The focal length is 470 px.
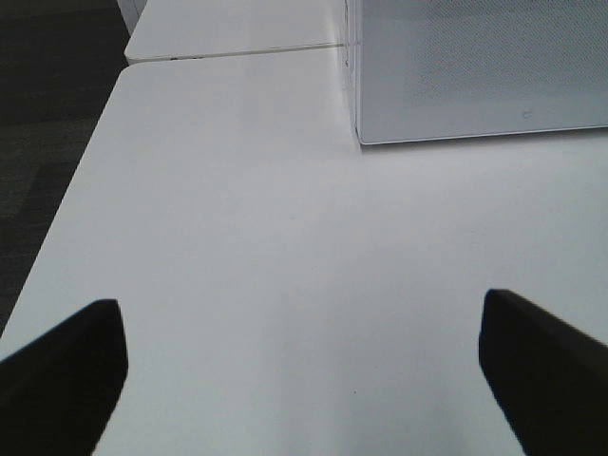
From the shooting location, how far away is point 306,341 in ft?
1.280

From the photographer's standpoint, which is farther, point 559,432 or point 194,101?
point 194,101

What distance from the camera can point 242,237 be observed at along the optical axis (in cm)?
47.1

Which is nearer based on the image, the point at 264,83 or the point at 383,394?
the point at 383,394

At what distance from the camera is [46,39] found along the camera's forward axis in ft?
7.582

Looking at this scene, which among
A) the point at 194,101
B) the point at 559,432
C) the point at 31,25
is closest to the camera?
the point at 559,432

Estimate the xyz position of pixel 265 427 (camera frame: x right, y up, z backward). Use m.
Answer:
(-0.027, -0.162, -0.348)

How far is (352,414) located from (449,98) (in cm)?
32.0

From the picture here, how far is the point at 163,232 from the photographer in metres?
0.486

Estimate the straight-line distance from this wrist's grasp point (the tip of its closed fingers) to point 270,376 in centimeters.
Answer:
27.3

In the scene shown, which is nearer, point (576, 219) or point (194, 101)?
point (576, 219)

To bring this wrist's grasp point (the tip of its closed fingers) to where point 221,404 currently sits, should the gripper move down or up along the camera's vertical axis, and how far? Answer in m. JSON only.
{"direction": "down", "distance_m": 0.119}

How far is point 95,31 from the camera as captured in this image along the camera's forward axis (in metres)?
2.311

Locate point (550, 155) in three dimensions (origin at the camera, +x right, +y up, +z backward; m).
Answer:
(0.266, 0.056, -0.508)

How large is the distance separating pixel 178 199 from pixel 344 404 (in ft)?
0.922

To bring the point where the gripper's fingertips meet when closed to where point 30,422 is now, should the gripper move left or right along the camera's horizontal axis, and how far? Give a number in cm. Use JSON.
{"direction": "left", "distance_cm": 4.7}

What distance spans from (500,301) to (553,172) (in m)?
0.442

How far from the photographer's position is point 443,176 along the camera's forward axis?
0.502 meters

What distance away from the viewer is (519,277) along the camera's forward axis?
1.352ft

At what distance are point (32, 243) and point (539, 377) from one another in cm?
159.5

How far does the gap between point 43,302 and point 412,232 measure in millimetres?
355

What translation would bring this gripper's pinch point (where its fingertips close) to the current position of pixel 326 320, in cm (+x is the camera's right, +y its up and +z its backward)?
(2.1, -6.5, -28.0)

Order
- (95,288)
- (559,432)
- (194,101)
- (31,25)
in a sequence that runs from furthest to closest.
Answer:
1. (31,25)
2. (194,101)
3. (95,288)
4. (559,432)

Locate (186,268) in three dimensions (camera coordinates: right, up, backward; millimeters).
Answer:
(-111, -58, -451)

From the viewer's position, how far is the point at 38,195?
157.5cm

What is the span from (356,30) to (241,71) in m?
0.275

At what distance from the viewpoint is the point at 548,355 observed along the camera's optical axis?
9.2 centimetres
